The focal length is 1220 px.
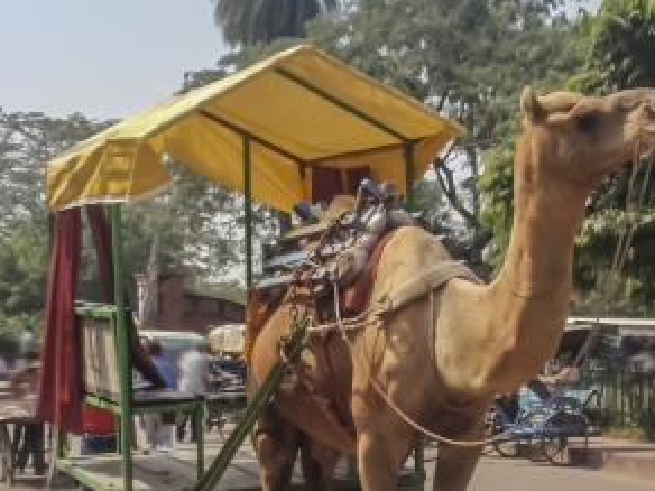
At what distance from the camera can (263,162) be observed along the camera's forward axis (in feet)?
27.4

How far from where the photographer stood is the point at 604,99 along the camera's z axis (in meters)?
4.54

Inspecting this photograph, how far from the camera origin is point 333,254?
6.27 meters

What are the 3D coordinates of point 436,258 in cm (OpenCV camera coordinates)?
(51, 6, 575)

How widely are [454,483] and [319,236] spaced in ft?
5.47

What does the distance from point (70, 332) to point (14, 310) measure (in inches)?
1617

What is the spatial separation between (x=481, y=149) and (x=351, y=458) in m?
21.6

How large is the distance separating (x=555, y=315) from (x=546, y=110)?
782 mm

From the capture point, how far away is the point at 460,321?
5180mm

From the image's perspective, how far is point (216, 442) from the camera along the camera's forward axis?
29.2 ft

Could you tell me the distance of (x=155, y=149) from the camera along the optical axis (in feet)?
22.0

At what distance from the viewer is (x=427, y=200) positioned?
30175 mm

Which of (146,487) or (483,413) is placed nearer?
(483,413)

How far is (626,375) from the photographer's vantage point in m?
20.9

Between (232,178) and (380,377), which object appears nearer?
(380,377)

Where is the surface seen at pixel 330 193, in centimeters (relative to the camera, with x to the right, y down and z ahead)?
(3, -34, 827)

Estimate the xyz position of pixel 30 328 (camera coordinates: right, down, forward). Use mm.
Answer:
(-9972, 2824, 41981)

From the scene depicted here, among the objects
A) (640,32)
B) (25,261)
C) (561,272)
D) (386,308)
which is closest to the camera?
(561,272)

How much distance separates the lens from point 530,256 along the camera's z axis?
15.3 ft

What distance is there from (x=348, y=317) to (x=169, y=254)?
42804 mm

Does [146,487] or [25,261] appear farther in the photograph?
[25,261]

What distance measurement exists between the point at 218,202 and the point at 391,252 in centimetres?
2477

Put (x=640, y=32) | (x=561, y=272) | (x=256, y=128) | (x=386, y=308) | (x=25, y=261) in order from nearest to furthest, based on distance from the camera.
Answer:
(x=561, y=272)
(x=386, y=308)
(x=256, y=128)
(x=640, y=32)
(x=25, y=261)
